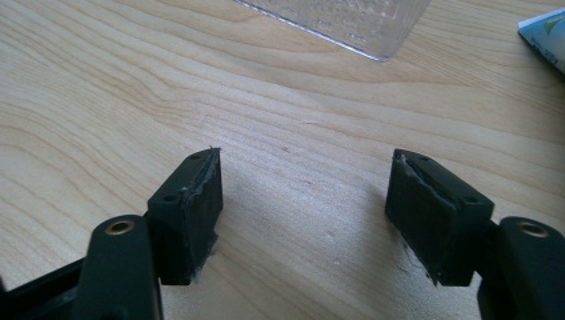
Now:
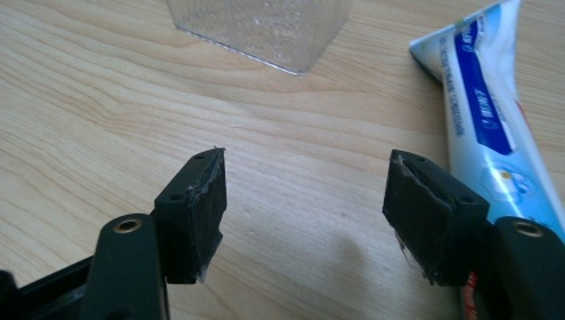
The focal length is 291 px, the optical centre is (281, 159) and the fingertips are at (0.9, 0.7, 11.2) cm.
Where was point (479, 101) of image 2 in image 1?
out of view
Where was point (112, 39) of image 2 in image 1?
[160, 10]
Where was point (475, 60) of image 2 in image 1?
out of view
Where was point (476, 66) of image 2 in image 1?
out of view
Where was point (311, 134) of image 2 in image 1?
[402, 136]
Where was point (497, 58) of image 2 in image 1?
out of view
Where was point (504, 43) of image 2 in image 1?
out of view
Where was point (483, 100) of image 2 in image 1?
out of view
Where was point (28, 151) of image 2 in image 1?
[69, 141]
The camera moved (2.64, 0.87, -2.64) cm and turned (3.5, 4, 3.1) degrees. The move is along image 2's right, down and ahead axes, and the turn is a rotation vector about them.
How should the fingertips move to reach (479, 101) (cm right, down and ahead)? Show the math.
Match in image 1: out of view, so can't triangulate
Depth ≈ 11.7 cm
Right of the camera = (x − centre x) × depth / focal length = (479 − 281) × 11.7 / 291 = 8.0 cm
Down from the camera = (y − centre y) × depth / focal length = (101 − 159) × 11.7 / 291 = -2.3 cm
From the fingertips = (right, down, depth) − fingertips = (8.0, -2.3, 11.7) − (0.9, 0.7, 11.2) = (7.1, -3.0, 0.5) cm
Would the fingertips close on that exact spot? no
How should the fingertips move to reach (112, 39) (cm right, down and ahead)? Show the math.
Match in image 1: (160, 10)
Lens distortion: small
Without the rotation = (160, 10) rotated by (-3.5, -4, -3.1) degrees = (132, 35)
Shift in x = 132 − 112 = 20 px
Pixels from centre = 132 − 281 = -149 px
Depth = (focal length × move right − pixels from centre × move ahead) / shift = (291 × 2.64 − (-149) × (-2.64)) / 20 = (768.24 − 393.36) / 20 = 374.88 / 20 = 18.7 cm
Right of the camera ≈ -11.0 cm
Down from the camera ≈ -7.9 cm
From the fingertips = (right, down, depth) − fingertips = (-11.0, -7.9, 18.7) − (0.9, 0.7, 11.2) = (-11.9, -8.6, 7.5) cm
Would the fingertips close on that exact spot? no
